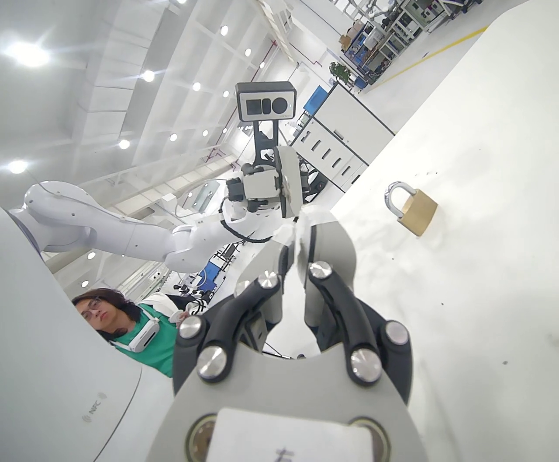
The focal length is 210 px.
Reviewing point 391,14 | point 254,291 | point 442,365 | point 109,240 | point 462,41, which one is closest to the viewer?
point 254,291

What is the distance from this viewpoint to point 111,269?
4964mm

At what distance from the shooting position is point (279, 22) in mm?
4530

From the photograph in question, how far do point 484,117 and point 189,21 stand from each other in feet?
15.954

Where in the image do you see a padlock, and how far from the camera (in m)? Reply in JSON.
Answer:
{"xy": [412, 210], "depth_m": 0.233}

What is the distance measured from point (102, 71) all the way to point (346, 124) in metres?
3.496

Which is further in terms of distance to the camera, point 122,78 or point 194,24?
point 194,24

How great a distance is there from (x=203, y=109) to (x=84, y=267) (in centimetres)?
459.2

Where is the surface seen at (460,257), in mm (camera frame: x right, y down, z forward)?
(156, 32, 173)

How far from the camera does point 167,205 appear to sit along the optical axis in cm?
521.4

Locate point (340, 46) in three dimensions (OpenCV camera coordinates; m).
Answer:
(1.462, -4.279, 4.875)

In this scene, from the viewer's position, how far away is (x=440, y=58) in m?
2.673

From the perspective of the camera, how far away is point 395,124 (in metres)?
2.698

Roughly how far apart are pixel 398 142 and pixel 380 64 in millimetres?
6436

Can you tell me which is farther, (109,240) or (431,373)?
(109,240)

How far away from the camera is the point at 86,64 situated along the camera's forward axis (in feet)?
8.021

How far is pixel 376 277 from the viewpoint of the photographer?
0.259 metres

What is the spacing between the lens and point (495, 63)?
281 millimetres
